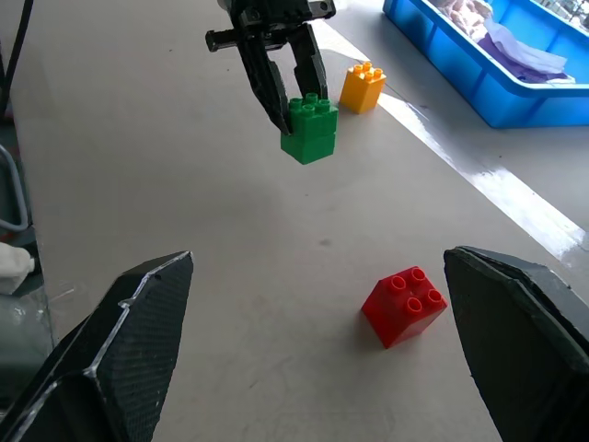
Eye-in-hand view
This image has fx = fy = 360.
Edge to edge, how wide is the yellow cube at pixel <363, 85>, in centimeters? Roughly is fine. Format: JSON
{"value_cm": 4}
Tell me: the yellow cube at pixel <363, 85> or the red cube at pixel <405, 306>, which is nearer the camera? Format: JSON
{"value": "red cube"}
Kindly provide the distance between the yellow cube at pixel <363, 85> and the red cube at pixel <405, 306>. Report lengths in centimeters. Roughly is fine. Format: JSON
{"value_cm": 24}
